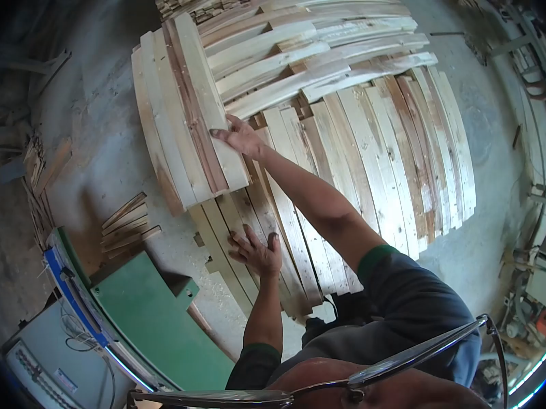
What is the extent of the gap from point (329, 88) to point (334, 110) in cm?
7.1

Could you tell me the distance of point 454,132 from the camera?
522mm

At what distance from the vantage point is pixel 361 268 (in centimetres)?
27.0

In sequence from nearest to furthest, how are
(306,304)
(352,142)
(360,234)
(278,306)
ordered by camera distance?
(360,234)
(278,306)
(352,142)
(306,304)

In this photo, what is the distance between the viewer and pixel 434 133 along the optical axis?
21.08 inches

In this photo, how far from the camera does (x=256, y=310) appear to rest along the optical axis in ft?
1.532

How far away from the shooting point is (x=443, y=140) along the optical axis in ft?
1.751

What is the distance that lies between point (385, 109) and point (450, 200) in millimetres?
430

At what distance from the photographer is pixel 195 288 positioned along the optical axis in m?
1.344

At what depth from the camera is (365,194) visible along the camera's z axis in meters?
0.579

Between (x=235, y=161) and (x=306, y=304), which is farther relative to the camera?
(x=306, y=304)

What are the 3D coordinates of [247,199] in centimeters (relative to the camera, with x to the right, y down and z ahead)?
(-7.5, -1.4, 60.5)

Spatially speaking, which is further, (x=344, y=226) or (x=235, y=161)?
(x=235, y=161)

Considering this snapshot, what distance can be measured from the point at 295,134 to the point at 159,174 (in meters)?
0.399

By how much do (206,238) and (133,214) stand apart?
43.06 inches

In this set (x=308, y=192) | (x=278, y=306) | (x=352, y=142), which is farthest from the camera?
(x=352, y=142)

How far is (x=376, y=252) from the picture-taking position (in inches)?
10.31

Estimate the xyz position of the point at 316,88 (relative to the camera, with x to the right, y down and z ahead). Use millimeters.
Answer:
(124, -337, 529)

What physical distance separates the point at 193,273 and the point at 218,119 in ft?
4.072

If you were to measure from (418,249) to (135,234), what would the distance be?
5.775 feet

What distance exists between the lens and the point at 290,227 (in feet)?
2.005

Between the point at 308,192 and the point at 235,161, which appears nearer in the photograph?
the point at 308,192

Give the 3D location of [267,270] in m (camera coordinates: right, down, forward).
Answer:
(-0.018, 0.194, 0.590)
